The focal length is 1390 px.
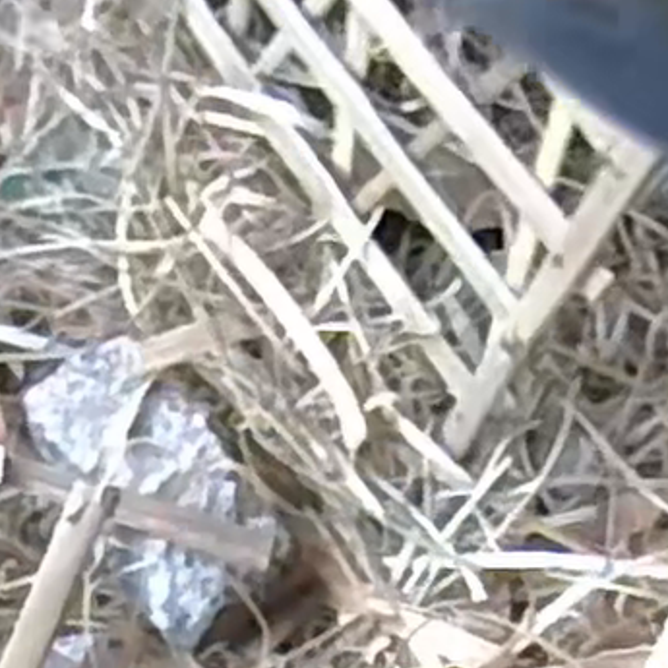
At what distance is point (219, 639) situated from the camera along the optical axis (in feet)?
2.423

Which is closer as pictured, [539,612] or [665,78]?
[665,78]

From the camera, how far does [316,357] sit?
76.3 cm

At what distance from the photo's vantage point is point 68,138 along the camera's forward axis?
870mm

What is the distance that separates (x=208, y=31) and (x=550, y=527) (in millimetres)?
356

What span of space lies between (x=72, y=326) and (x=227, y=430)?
12.6 centimetres

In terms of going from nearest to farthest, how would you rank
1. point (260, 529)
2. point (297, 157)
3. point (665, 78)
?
point (665, 78) → point (260, 529) → point (297, 157)

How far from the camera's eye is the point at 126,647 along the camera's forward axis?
745 millimetres

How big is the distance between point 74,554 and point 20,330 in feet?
0.566

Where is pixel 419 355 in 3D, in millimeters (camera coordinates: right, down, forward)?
(46, 12, 757)

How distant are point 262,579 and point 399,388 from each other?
13.2 cm

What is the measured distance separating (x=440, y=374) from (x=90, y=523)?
0.659 feet

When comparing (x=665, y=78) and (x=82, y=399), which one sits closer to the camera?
(x=665, y=78)

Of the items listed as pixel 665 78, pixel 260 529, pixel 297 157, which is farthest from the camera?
pixel 297 157

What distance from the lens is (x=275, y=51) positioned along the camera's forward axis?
0.800m

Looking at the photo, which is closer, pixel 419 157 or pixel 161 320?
pixel 419 157

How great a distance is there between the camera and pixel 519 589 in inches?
29.09

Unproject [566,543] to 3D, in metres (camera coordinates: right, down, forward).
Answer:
(0.124, 0.112, 0.744)

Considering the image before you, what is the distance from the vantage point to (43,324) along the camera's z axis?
0.819m

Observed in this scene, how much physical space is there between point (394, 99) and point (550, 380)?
17.7 cm

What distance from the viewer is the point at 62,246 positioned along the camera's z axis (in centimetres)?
80.3

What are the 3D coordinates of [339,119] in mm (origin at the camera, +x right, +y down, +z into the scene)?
(3, -119, 776)

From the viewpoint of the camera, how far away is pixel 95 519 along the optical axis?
0.712 m
